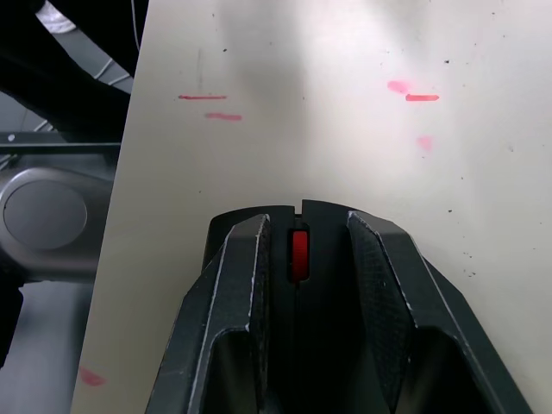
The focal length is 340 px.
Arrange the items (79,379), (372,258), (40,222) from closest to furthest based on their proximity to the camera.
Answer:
(372,258) → (79,379) → (40,222)

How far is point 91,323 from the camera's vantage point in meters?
0.12

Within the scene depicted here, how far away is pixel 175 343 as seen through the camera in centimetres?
5.7

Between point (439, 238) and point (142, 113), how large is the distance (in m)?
0.13

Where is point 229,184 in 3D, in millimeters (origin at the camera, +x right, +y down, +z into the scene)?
(-17, -7, 128)

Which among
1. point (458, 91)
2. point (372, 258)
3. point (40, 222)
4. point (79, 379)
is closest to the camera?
point (372, 258)

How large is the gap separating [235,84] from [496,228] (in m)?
0.12

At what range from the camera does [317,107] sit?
13.6cm

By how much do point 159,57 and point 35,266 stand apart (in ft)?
0.66

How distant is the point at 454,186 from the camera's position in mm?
120

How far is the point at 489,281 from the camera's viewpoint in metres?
0.11

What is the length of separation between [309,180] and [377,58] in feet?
0.21

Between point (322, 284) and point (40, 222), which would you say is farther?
point (40, 222)

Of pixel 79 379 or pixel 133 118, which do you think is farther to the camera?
pixel 133 118

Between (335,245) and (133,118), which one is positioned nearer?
(335,245)

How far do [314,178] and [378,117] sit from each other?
0.04 meters

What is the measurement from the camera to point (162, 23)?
0.16 metres

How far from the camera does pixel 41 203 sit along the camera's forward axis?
255 mm

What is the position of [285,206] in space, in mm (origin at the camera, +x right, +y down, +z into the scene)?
(4, 1, 103)

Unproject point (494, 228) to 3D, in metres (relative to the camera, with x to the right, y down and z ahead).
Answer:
(0.077, 0.009, 0.114)

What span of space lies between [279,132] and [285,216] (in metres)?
0.05

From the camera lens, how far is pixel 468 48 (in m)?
0.14

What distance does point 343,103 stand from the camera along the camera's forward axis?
13.6 centimetres
